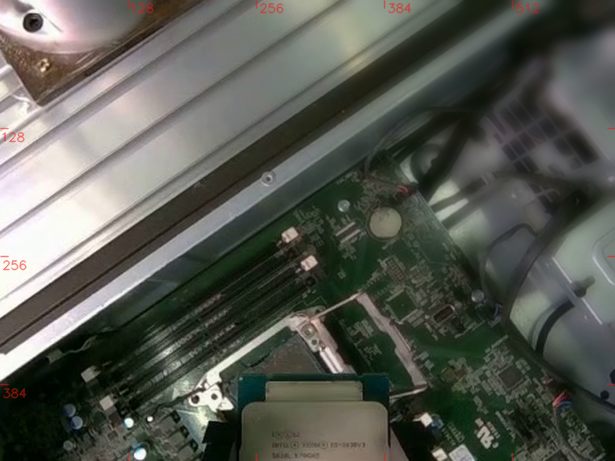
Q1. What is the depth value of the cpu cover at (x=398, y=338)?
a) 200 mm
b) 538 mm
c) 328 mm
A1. c

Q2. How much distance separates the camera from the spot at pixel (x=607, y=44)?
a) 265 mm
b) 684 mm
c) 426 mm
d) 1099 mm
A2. a

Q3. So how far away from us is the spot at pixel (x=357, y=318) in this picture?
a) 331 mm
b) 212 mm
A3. a

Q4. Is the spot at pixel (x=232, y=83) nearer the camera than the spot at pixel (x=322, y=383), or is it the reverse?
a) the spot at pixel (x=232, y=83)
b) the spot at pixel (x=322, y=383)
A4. b

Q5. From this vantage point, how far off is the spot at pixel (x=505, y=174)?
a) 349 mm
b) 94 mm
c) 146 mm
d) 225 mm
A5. a

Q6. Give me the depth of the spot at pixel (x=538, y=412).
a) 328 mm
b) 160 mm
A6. a

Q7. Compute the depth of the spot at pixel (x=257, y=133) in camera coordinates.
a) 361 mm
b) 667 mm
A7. a

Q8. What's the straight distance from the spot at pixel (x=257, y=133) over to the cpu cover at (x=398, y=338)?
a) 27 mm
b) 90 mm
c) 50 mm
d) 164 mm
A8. d

